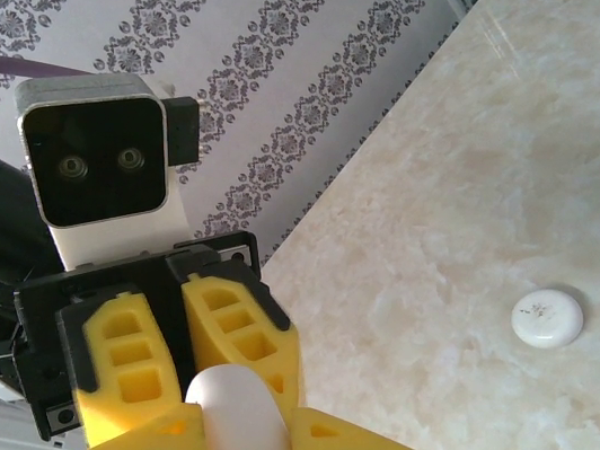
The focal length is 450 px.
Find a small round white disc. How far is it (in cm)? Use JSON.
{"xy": [548, 315], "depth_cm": 34.6}
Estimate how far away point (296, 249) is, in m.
0.691
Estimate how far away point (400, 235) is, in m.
0.539
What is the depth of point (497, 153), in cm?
48.9
